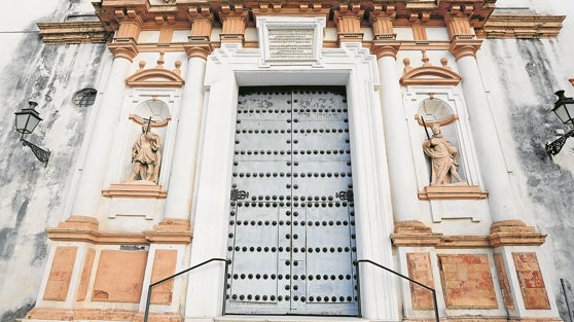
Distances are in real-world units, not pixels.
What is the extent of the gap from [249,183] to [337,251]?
1688mm

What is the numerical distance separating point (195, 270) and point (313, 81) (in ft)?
11.8

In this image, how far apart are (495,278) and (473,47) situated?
3.65 meters

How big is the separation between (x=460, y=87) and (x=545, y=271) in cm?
292

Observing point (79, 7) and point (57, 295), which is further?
point (79, 7)

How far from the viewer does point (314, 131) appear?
601 centimetres

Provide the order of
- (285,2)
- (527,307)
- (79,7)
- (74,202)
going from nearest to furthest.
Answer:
(527,307)
(74,202)
(285,2)
(79,7)

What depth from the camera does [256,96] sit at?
639 cm

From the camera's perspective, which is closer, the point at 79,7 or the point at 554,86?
the point at 554,86

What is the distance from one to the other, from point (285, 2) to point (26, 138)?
5057mm

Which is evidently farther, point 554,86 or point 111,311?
point 554,86

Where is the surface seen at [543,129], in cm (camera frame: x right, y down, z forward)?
(416, -53, 582)

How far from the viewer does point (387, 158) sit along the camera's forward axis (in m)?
5.37

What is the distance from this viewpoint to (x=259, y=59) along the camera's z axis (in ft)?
19.9

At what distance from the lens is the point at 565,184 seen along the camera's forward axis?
5.48m

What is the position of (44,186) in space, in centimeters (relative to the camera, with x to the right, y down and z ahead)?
(-385, 40, 573)

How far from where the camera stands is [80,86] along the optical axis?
6.46 m

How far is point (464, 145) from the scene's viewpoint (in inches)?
217

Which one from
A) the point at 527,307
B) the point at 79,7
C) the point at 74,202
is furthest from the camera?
the point at 79,7

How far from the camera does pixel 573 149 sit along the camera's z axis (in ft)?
18.8

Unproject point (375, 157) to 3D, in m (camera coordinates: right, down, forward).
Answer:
(1.32, -0.05, 5.32)

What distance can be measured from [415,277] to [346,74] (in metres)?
3.32

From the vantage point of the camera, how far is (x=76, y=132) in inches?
240
